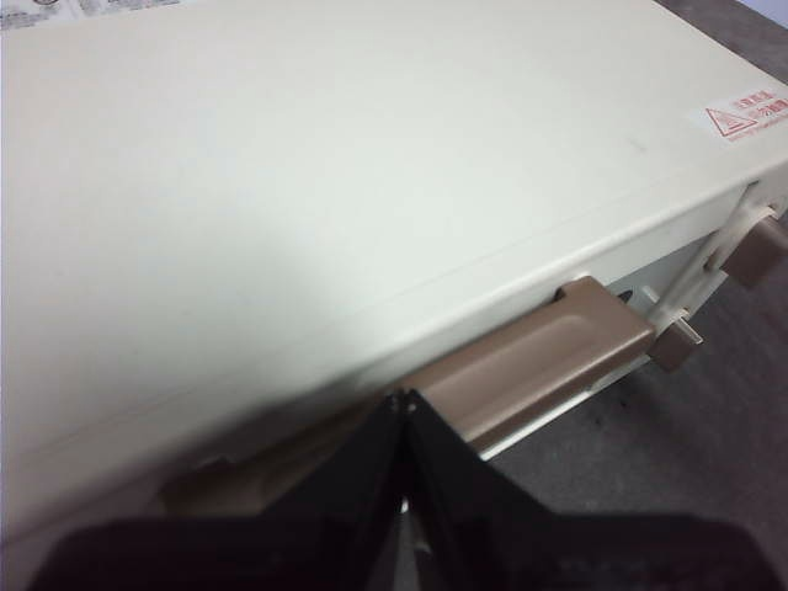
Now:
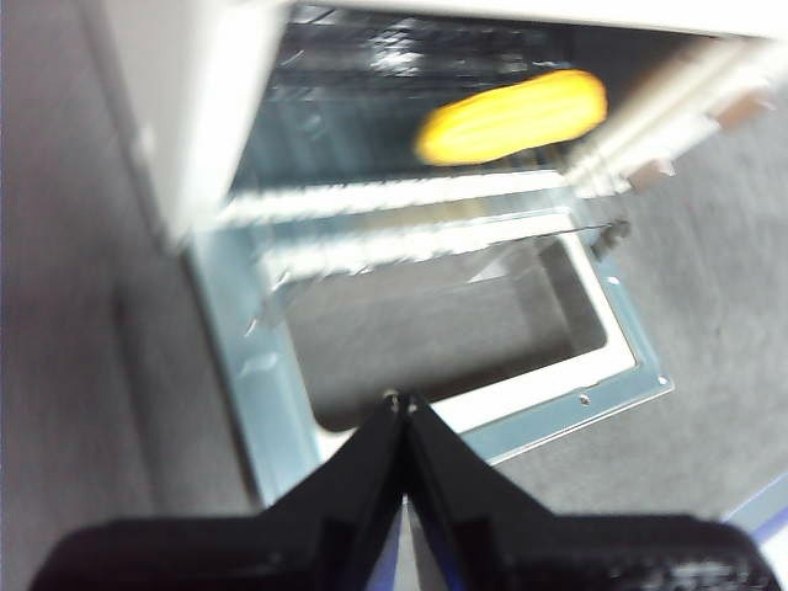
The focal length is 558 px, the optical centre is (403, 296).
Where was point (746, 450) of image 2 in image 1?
out of view
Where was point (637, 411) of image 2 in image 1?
out of view
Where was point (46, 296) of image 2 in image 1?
out of view
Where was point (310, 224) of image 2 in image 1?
out of view
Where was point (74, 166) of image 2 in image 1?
out of view
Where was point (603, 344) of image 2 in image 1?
out of view
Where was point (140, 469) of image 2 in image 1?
out of view
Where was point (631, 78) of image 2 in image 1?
hidden
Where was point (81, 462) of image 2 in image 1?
out of view
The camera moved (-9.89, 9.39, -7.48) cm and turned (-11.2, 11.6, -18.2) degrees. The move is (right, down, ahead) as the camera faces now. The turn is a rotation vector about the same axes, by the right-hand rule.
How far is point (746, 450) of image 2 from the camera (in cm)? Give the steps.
Match in image 1: out of view, so can't triangulate
Estimated depth ≈ 45.7 cm
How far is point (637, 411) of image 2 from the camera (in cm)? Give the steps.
Match in image 1: out of view, so can't triangulate
Estimated depth ≈ 42.1 cm
